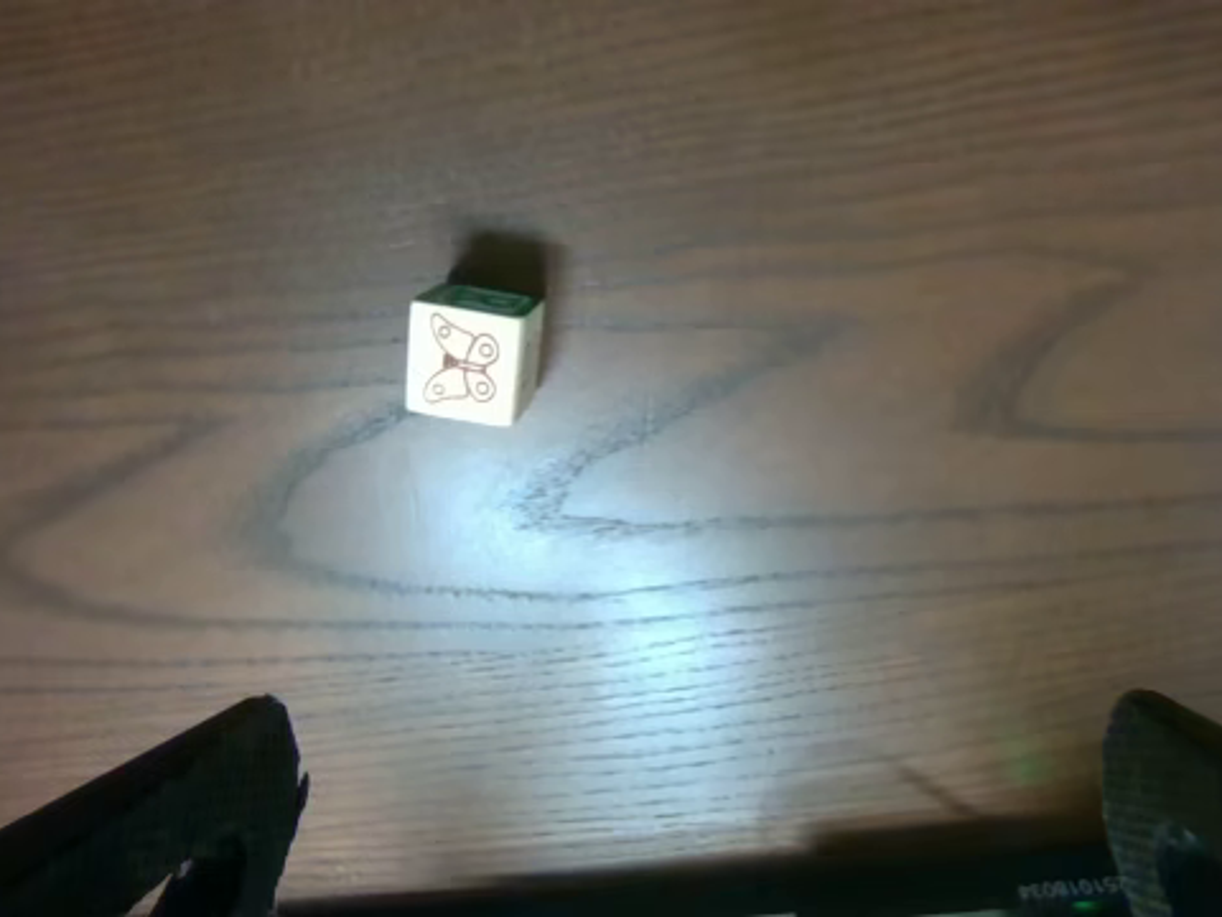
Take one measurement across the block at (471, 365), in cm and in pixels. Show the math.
True size ≈ 3.6 cm
Edges: (467, 419), (479, 288)
Size in pixels = √((479 - 467)² + (419 - 288)²) = 132 px
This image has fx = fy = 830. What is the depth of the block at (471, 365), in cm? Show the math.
Depth = focal length · true size / size in pixels = 830 · 3.6 / 132 = 22.6 cm
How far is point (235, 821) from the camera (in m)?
0.083
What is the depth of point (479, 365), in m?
0.217
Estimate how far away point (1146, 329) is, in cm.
23.7
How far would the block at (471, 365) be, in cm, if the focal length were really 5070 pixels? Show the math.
Depth = focal length · true size / size in pixels = 5070 · 3.6 / 132 = 138.3 cm
